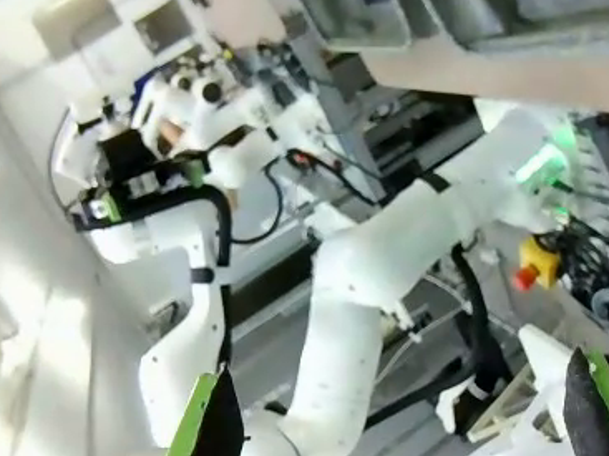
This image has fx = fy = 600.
please estimate depth for point (347, 204)
Measure in metres. Number only. Answer: 2.21
From this vantage point, how far off is point (5, 400), in metres? Number only. Answer: 2.69
Find the distance between point (14, 168) and the camera. Measure in metres. Number only. Answer: 5.33
Camera-to-point (488, 141) range, in metres? Number only. Answer: 0.89
